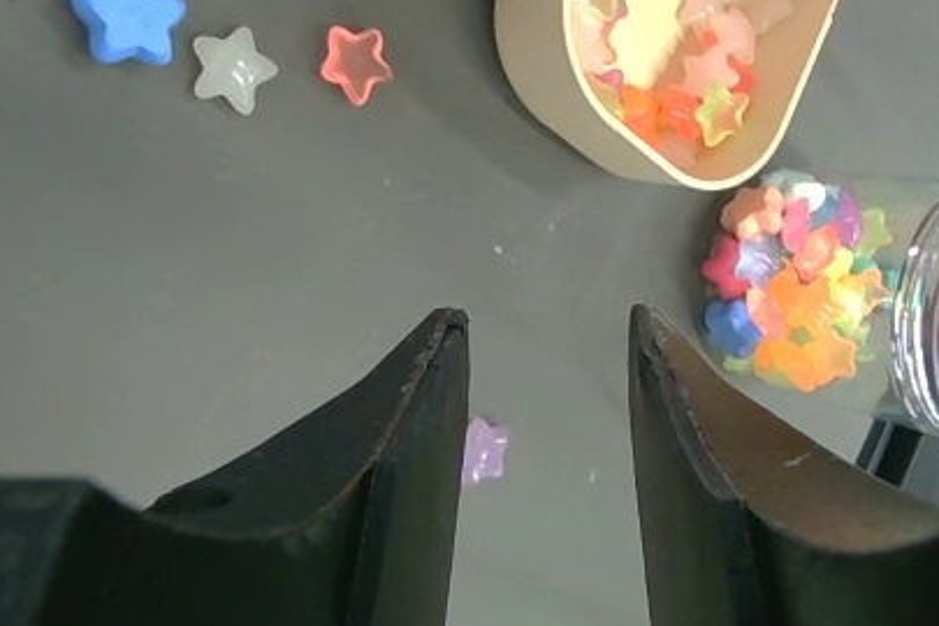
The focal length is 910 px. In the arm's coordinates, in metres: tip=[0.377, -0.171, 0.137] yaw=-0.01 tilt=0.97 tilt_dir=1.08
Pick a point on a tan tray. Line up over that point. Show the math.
Tan tray: pixel (541, 52)
Spot straight below the gripper: (301, 265)
Offset right in the picture ≈ 0.060 m
Offset up in the picture ≈ 0.060 m
Picture right, in the arm's axes = (cos(yaw), sin(yaw)) = (cos(-0.01), sin(-0.01)) = (1.000, -0.010)
Picture up, in the arm's axes = (-sin(yaw), cos(yaw)) = (0.010, 1.000)
Move = offset right × picture right + offset up × picture up = 0.060 × (1.000, -0.010) + 0.060 × (0.010, 1.000) = (0.061, 0.059) m
New position = tip + move = (0.377, -0.171) + (0.061, 0.059) = (0.438, -0.112) m
Length of the move = √(0.061² + 0.059²) = 0.085 m
Lined up to begin with (within 0.02 m)? 0.085 ≥ 0.02, so no
